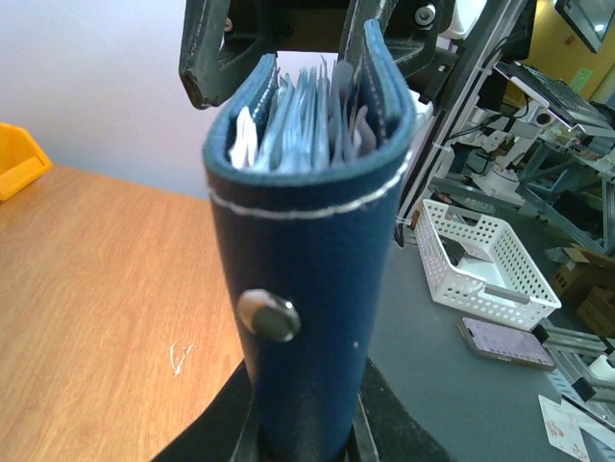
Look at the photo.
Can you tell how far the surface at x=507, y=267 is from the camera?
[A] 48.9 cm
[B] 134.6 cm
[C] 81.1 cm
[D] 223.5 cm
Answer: [C] 81.1 cm
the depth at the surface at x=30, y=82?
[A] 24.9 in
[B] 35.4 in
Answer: [A] 24.9 in
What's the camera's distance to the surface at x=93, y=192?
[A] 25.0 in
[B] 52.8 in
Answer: [A] 25.0 in
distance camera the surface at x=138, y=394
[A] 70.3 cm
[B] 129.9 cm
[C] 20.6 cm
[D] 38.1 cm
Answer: [D] 38.1 cm
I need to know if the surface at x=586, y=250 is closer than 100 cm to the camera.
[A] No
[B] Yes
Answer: [A] No
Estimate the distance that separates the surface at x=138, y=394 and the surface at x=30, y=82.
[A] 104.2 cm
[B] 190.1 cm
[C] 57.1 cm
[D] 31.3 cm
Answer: [C] 57.1 cm
